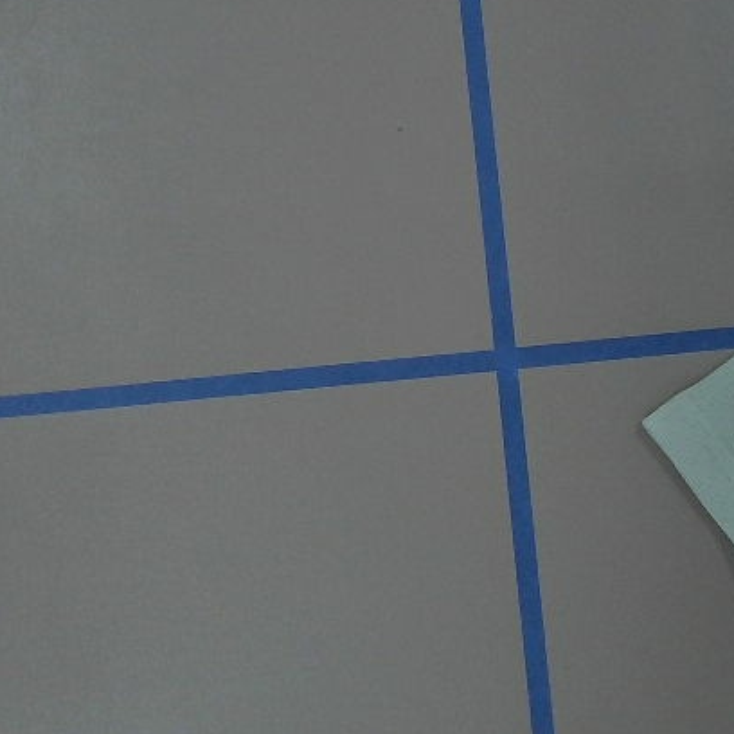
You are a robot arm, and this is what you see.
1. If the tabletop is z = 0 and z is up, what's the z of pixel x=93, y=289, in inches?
Its height is 0.0 inches.
